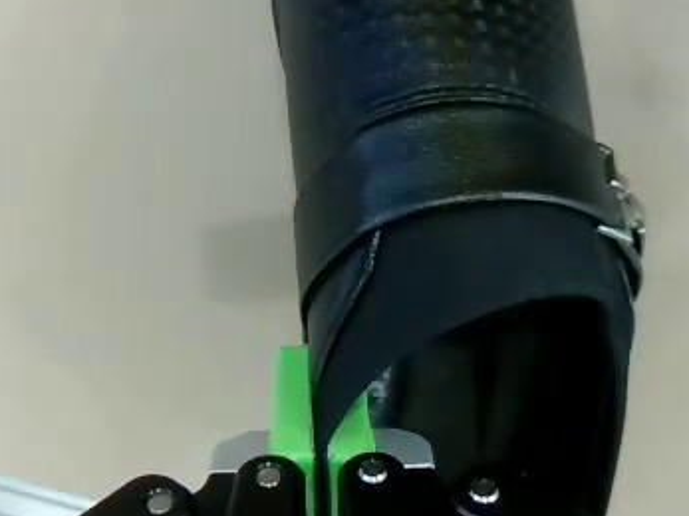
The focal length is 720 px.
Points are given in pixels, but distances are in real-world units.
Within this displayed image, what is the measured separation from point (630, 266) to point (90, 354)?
7.98 inches

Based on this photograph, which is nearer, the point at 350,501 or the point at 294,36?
the point at 350,501

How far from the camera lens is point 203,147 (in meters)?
0.231

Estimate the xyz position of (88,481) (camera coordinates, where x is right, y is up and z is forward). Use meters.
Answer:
(-0.107, -0.097, 0.284)

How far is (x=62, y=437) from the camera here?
0.275m

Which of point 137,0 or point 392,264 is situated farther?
point 137,0

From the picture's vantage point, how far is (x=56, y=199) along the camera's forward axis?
0.781 feet

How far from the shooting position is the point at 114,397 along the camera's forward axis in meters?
0.267

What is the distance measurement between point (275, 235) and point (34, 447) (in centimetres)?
14.3

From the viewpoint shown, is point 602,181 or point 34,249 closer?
point 602,181

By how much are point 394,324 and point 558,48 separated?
0.068 metres

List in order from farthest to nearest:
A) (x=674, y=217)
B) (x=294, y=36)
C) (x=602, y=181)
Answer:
(x=674, y=217)
(x=294, y=36)
(x=602, y=181)

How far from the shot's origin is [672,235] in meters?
0.239

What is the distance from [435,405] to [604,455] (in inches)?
1.66

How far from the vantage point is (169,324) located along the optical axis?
0.255 metres

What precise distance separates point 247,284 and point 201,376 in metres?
0.042

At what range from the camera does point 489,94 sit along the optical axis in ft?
0.414

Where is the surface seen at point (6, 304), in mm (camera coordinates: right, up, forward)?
(-128, -20, 254)

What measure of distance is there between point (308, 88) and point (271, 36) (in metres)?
0.084

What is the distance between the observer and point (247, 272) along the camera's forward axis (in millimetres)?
247

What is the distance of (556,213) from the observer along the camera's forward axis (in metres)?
0.117

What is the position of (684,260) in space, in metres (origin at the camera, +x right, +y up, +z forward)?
(0.123, -0.003, 0.243)

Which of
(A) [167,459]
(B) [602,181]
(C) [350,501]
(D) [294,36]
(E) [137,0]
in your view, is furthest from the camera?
(A) [167,459]
